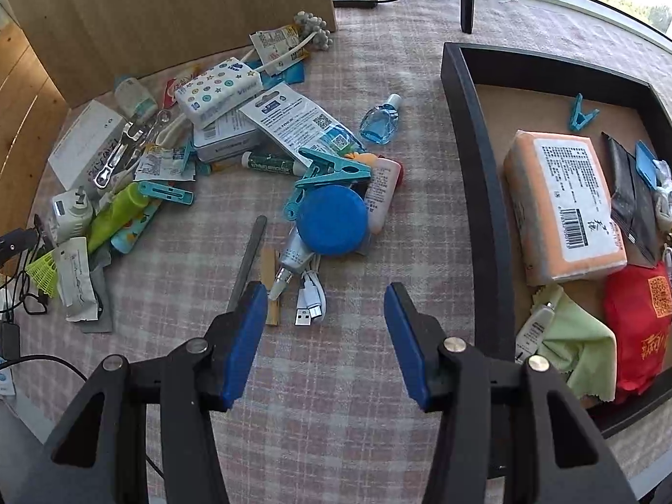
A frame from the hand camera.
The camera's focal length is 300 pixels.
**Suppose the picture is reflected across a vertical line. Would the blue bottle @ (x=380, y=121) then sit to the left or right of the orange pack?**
Right

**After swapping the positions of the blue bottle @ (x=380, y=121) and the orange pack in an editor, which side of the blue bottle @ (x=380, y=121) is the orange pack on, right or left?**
Left

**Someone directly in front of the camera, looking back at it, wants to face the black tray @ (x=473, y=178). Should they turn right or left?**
Left

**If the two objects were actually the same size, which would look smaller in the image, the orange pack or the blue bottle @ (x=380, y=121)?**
The blue bottle

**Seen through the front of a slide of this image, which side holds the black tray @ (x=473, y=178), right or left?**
Right

